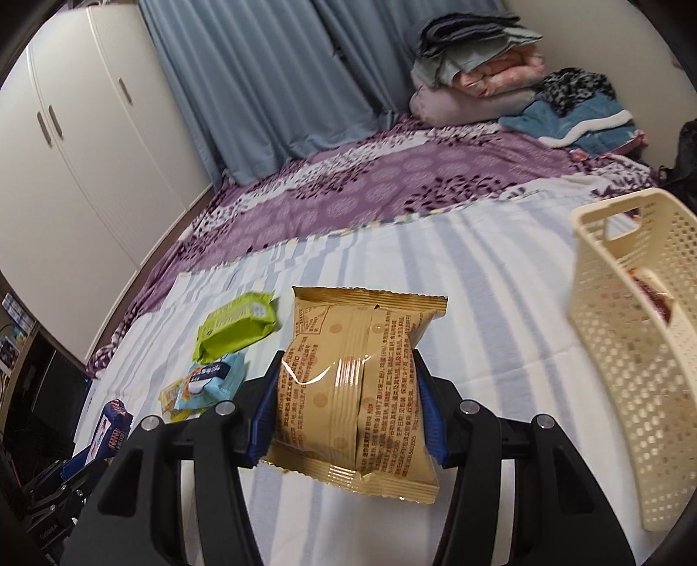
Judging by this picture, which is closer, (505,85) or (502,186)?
(502,186)

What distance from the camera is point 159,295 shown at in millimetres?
772

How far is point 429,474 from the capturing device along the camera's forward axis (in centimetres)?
7.5

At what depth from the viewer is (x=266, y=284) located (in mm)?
466

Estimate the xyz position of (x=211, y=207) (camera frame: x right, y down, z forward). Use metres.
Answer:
(-0.702, -0.410, 1.218)

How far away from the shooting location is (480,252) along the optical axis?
1.051 feet

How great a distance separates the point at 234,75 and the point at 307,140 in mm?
557

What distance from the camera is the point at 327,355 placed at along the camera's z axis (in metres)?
0.102

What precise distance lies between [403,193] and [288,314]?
1.558ft

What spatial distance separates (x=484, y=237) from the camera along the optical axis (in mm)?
343

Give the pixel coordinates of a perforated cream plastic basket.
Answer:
(631, 392)

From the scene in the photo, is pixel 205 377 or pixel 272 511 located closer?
pixel 272 511

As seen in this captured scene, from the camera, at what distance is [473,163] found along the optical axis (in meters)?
0.672

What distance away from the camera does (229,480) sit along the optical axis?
1.80 inches

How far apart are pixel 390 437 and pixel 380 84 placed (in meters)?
1.382

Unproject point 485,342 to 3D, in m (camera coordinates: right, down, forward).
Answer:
(0.128, 0.052, 0.222)

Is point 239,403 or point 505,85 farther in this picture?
point 505,85

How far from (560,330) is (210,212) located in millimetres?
1408
